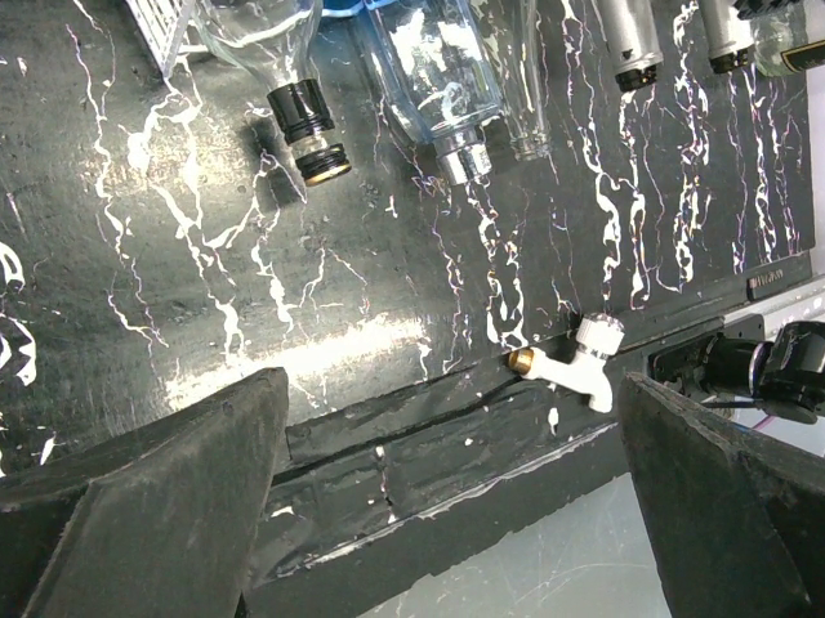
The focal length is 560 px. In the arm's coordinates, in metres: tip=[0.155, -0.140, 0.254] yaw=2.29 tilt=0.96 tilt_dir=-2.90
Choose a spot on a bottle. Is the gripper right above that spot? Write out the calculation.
Bottle: pixel (422, 39)
Going straight down, the gripper lands at: (244, 323)
Error right in the image: about 0.088 m
Error up in the image: about 0.169 m
Image right, in the arm's axes = (cos(yaw), sin(yaw)) = (cos(2.29), sin(2.29)) = (-0.659, 0.752)
Image up, in the arm's axes = (-sin(yaw), cos(yaw)) = (-0.752, -0.659)
Move = error right * image right + error up * image up = 0.088 * (-0.659, 0.752) + 0.169 * (-0.752, -0.659) = (-0.185, -0.045) m
Goal = tip + move = (0.155, -0.140) + (-0.185, -0.045) = (-0.030, -0.185) m
Length of the move = sqrt((-0.185)^2 + (-0.045)^2) = 0.190 m
Lined up (within 0.02 m)? 0.190 >= 0.02, so no
